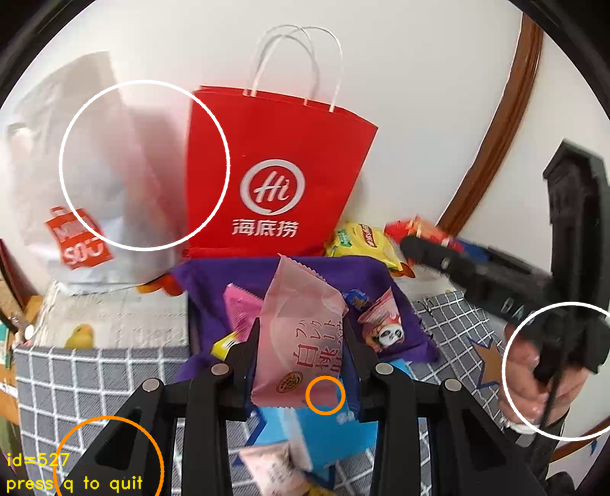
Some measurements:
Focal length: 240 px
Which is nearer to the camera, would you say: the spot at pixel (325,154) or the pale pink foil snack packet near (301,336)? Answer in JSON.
{"value": "pale pink foil snack packet near (301,336)"}
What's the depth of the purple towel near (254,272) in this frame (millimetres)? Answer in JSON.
{"value_mm": 363}
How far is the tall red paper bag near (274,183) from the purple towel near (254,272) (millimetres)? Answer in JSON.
{"value_mm": 143}
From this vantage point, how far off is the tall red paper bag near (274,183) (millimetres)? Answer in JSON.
{"value_mm": 291}
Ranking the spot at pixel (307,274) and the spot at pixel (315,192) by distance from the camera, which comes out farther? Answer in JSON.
{"value": "spot at pixel (315,192)"}
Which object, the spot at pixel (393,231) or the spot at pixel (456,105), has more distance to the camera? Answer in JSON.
{"value": "spot at pixel (456,105)"}
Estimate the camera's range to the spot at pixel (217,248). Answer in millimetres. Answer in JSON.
{"value_mm": 340}
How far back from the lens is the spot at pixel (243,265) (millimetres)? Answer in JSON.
{"value_mm": 355}
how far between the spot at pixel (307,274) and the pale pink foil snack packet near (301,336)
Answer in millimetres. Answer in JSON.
{"value_mm": 31}
